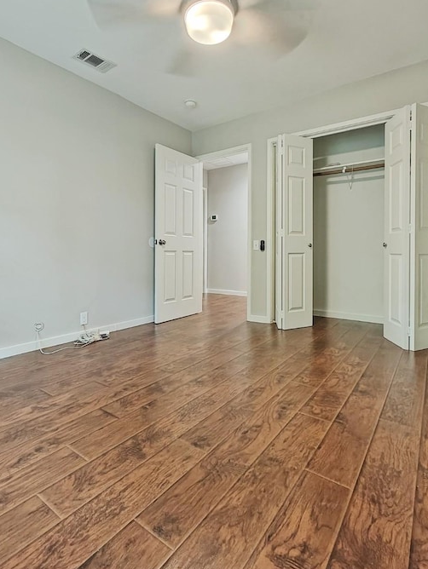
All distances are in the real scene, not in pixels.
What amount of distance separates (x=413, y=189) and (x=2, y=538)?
3.38 m

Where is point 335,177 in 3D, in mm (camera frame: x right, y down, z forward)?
(1603, -1433, 3996)

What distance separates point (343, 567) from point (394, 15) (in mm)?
3203

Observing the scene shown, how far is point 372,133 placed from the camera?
3.69 meters

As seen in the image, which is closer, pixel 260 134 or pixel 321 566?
pixel 321 566

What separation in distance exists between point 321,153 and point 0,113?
3.66 m

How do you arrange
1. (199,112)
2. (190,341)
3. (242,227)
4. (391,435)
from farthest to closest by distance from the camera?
(242,227) → (199,112) → (190,341) → (391,435)

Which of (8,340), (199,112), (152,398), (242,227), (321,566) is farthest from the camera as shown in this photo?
(242,227)

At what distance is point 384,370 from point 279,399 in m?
1.00

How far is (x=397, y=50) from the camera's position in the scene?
257cm

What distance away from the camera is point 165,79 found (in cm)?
294

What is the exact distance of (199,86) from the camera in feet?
10.1

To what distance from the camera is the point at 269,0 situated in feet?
6.32

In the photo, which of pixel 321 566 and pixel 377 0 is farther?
pixel 377 0

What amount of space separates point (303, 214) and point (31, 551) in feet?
11.5

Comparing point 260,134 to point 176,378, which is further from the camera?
point 260,134

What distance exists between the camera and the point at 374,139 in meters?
3.68

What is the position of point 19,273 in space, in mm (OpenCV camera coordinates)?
(-1694, -109, 2594)

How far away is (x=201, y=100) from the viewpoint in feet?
11.1

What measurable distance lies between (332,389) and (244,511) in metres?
1.14

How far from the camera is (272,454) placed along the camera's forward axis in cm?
142

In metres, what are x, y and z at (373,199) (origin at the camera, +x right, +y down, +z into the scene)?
(1.98, -1.07, 3.79)

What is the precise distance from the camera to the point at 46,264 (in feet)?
9.14
